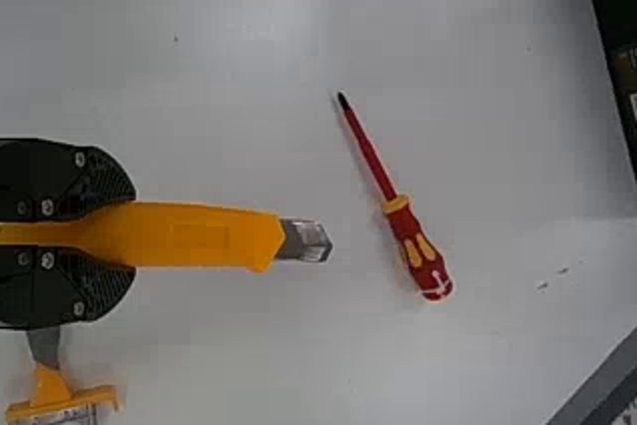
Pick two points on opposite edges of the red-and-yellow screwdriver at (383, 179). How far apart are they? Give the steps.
True size ≈ 19.6 cm
Opposite edges: (340, 92), (442, 297)
Size in pixels = √((442 - 340)² + (297 - 92)²) = 229 px
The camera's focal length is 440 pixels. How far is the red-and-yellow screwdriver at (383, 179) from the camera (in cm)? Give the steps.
Distance from the camera = focal length × true size / size in pixels = 440 × 19.6 / 229 = 37.7 cm
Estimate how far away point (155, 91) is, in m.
0.309
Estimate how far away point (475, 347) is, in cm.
43.9
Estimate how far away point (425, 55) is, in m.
0.408
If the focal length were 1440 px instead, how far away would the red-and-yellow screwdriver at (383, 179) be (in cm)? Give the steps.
Distance from the camera = focal length × true size / size in pixels = 1440 × 19.6 / 229 = 123.2 cm
